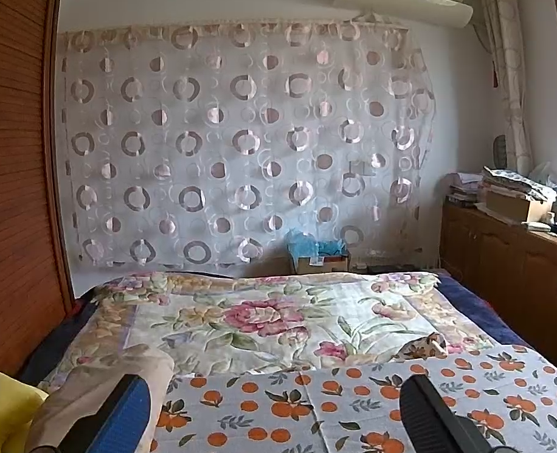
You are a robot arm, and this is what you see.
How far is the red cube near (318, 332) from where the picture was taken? no red cube in this image
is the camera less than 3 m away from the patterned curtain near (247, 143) yes
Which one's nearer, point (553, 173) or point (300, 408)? point (300, 408)
